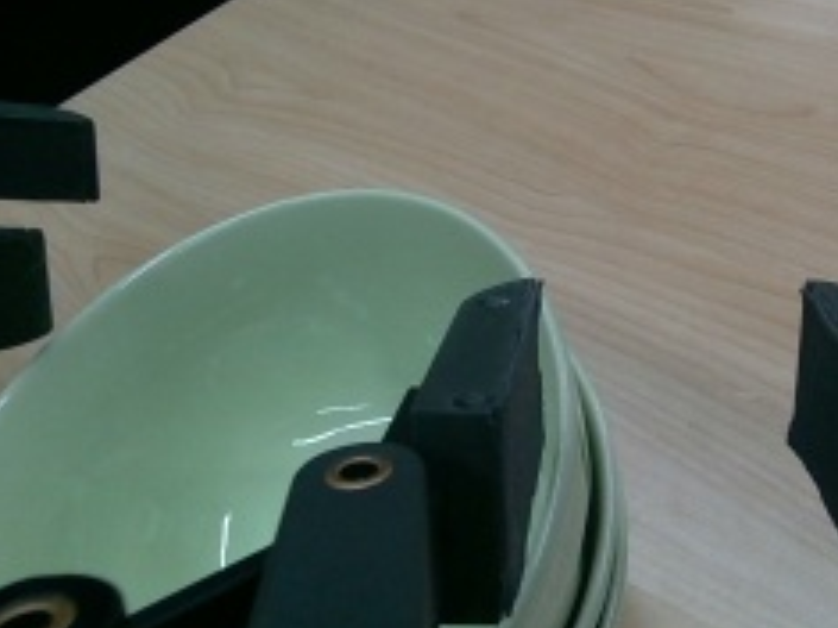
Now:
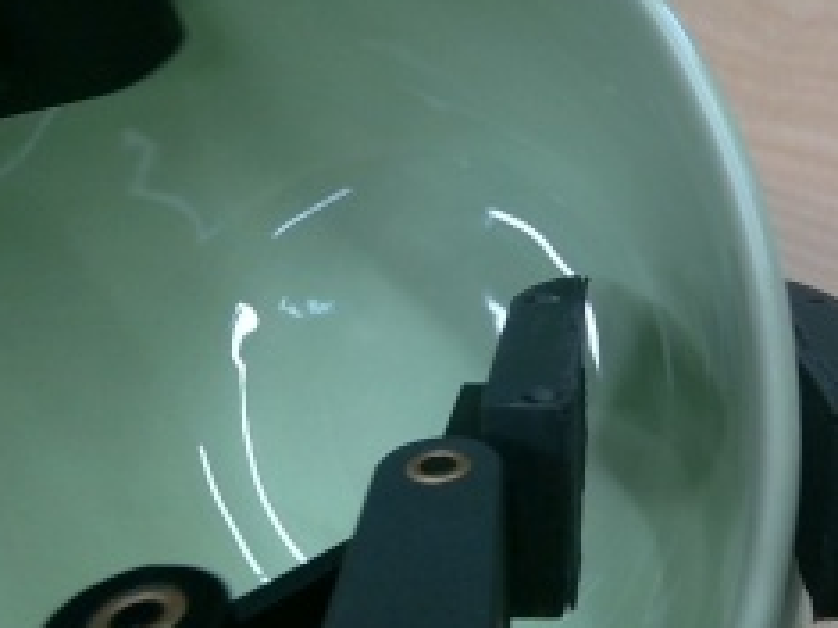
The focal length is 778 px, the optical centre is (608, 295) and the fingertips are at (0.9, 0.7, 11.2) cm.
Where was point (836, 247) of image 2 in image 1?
[683, 335]
